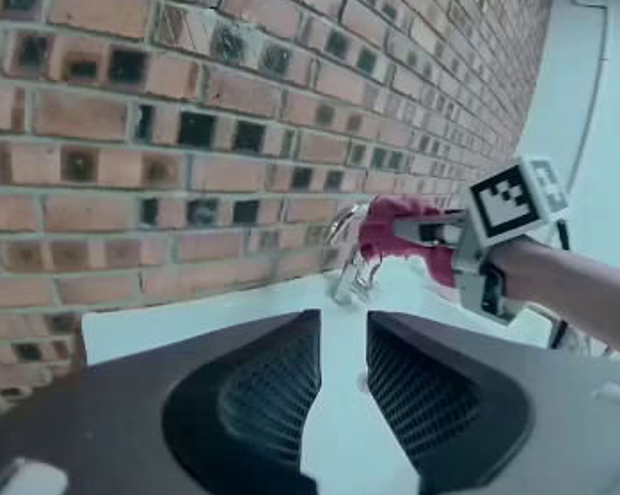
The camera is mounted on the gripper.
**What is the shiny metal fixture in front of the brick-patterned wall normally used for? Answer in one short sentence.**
It is normally used to turn water on and off and direct its flow.

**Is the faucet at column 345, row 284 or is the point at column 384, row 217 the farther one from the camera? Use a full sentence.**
Of the faucet at column 345, row 284 and the point at column 384, row 217, the more remote from the camera is the faucet.

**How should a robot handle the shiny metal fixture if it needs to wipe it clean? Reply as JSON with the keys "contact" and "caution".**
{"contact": "wipe gently along the metal surface with light pressure", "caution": "avoid pulling hard on it or bumping the other hand nearby"}

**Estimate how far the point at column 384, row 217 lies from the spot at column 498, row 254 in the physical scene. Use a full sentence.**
distance from the spot at column 498, row 254 to the point at column 384, row 217 is roughly 0.151 meters

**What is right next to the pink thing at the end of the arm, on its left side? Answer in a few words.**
A shiny metal faucet

